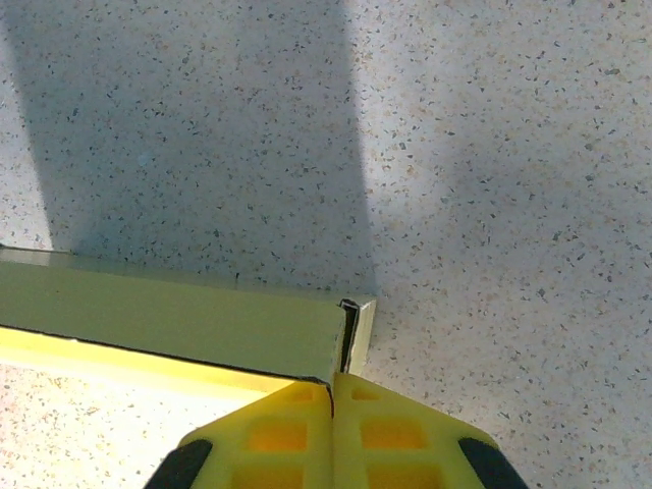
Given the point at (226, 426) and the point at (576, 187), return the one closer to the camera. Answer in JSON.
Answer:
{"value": "point at (226, 426)"}
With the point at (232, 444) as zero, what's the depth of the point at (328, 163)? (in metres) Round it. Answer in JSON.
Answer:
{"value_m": 0.17}
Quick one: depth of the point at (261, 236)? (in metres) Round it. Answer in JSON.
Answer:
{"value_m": 0.24}
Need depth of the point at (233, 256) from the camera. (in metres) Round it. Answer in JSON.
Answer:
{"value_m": 0.24}
